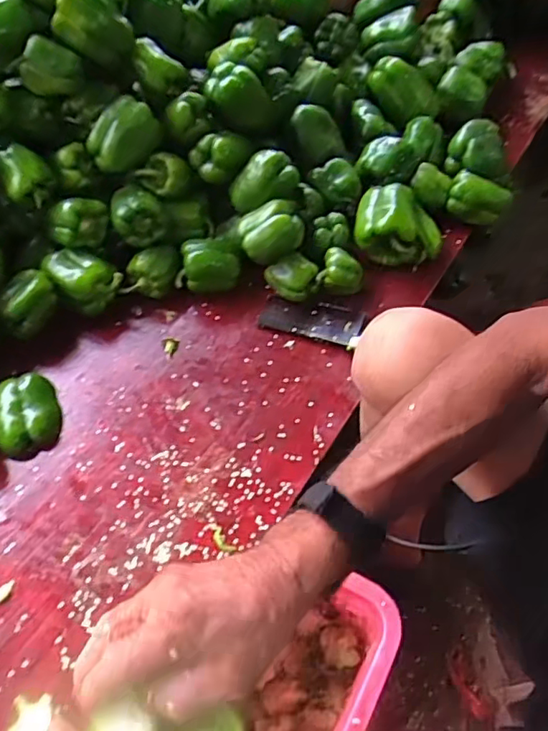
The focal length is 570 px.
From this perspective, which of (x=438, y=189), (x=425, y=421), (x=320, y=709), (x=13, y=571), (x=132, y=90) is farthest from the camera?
(x=438, y=189)

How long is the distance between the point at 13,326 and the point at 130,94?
0.327m

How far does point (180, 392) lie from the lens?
2.254 ft

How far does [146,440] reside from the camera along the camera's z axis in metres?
0.651

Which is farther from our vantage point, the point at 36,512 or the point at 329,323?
the point at 329,323

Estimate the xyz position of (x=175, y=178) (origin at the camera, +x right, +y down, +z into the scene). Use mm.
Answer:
(-130, -246, 746)

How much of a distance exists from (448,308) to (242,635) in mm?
940

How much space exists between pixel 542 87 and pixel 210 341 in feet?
3.013

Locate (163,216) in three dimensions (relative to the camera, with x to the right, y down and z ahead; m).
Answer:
(-0.145, -0.194, 0.740)

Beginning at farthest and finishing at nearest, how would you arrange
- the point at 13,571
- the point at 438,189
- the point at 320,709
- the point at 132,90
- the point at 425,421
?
1. the point at 438,189
2. the point at 132,90
3. the point at 320,709
4. the point at 13,571
5. the point at 425,421

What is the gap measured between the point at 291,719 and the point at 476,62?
1.109 meters

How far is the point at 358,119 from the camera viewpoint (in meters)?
0.950

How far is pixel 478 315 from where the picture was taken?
119.4 cm

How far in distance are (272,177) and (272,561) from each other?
549 mm

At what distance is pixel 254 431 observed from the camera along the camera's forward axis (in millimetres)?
657

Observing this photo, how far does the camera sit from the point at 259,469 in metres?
0.632

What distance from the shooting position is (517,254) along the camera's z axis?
118.3 cm

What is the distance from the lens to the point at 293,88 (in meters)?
0.851

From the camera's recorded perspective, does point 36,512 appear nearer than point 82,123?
Yes

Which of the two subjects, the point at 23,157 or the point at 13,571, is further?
the point at 23,157

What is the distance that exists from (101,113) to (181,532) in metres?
0.526

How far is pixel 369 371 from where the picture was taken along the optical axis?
47.7 centimetres

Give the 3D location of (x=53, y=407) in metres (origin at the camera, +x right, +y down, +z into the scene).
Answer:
(-0.259, 0.049, 0.666)
